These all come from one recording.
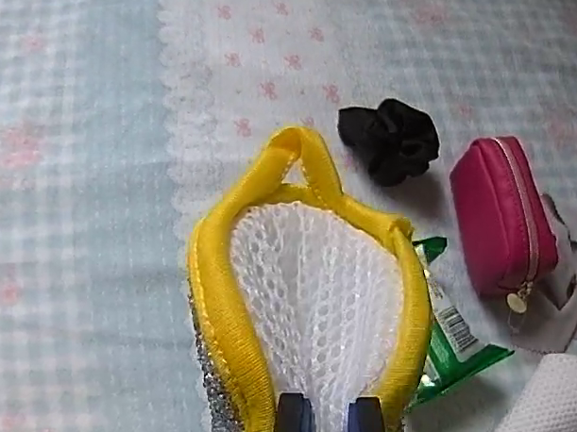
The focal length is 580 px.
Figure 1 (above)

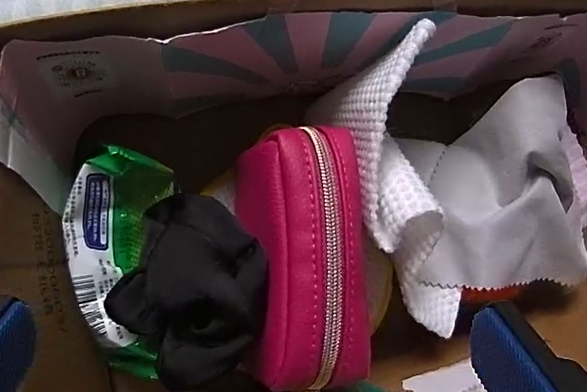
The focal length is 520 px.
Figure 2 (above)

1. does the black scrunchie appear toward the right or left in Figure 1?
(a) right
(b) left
(a)
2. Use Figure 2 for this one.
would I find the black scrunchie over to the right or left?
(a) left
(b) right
(a)
